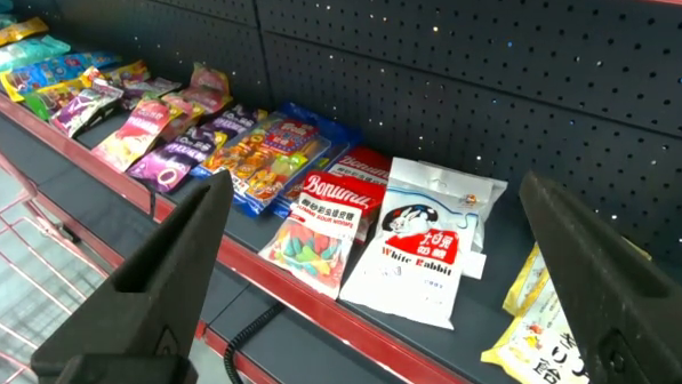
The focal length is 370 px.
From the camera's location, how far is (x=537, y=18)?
424 millimetres

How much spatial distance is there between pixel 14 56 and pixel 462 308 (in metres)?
1.182

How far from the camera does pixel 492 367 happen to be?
400mm

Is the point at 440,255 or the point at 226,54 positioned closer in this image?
the point at 440,255

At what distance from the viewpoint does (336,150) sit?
653 millimetres

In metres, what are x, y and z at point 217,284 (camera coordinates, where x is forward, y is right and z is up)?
(0.938, -0.306, -0.230)

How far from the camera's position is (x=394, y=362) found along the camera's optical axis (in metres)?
0.434

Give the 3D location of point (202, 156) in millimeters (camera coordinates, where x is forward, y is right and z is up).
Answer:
(662, -240, 62)

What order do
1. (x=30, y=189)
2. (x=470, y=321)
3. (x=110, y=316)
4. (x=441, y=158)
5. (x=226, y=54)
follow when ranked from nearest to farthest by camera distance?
(x=110, y=316) < (x=470, y=321) < (x=441, y=158) < (x=226, y=54) < (x=30, y=189)

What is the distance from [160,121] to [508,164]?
0.614 metres

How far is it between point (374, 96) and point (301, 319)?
0.533m

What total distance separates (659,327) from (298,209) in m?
0.484

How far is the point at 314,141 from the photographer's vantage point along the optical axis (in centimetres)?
64.9

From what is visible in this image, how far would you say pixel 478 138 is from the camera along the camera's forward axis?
557mm

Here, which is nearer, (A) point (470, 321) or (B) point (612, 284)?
(B) point (612, 284)

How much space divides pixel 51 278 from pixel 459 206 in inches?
43.59

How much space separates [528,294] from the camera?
0.450 m

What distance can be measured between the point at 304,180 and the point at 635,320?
550mm

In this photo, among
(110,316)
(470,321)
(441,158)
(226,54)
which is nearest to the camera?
(110,316)

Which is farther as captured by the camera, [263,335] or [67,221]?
[67,221]

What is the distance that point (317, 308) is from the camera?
0.476 m

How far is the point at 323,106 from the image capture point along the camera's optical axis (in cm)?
69.7

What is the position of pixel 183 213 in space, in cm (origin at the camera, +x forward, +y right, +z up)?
(10.1, -4.2, -0.6)
